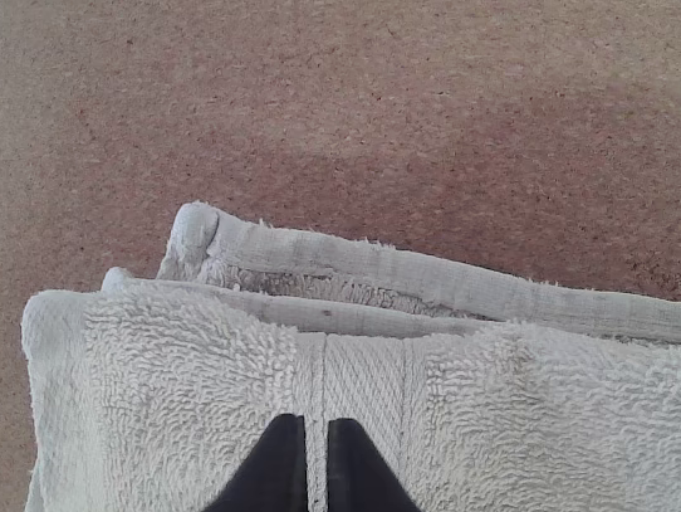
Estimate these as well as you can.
What's the depth to the towel at x=200, y=398? Report lengths in inches.
Answer:
5.7 in
Next, the distance between the point at x=304, y=135 and the point at x=647, y=235. Report lengths in inches.
Answer:
3.7 in
